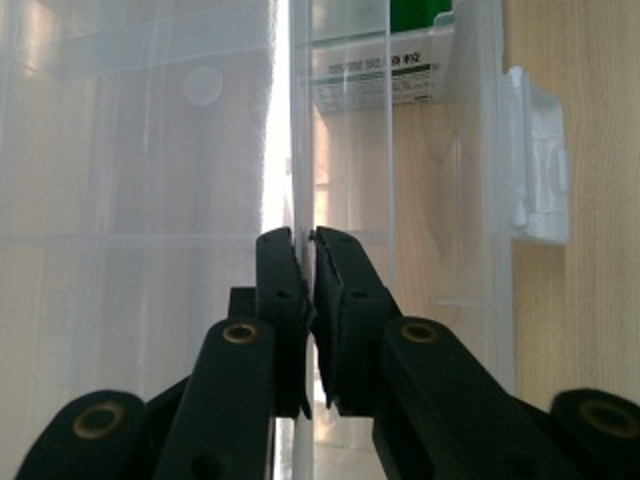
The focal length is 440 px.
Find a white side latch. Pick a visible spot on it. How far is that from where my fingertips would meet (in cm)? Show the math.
Where the fingertips would meet: at (296, 268), depth ≈ 11.4 cm
White side latch: at (527, 153), depth ≈ 16.3 cm
Forward = object depth - fingertip depth = 16.3 - 11.4 = 4.9 cm
Right of the fingertips ≈ 9.2 cm
Down from the fingertips ≈ -4.0 cm
Total distance = sqrt(forward^2 + right^2 + down^2) = sqrt(4.9^2 + 9.2^2 + (-4.0)^2) = 11.2 cm
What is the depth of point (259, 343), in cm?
7.2
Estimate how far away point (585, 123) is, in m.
0.240
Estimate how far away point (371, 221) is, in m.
0.273
